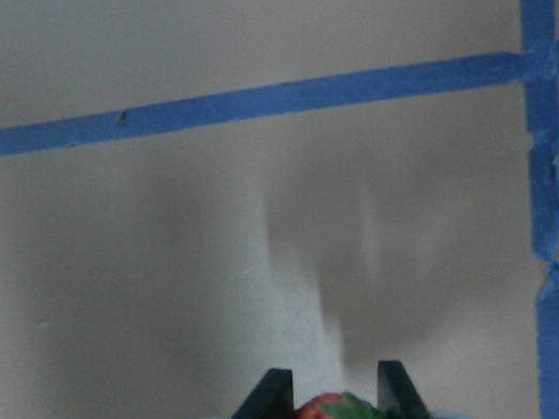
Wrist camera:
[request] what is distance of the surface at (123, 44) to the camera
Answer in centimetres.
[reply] 17.2 cm
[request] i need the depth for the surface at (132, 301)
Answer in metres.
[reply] 0.187 m
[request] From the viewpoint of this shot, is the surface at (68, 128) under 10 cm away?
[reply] no
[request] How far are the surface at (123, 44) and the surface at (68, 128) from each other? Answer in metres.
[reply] 0.037 m
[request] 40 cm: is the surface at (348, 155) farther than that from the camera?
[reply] no
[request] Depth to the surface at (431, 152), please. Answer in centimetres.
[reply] 15.7 cm
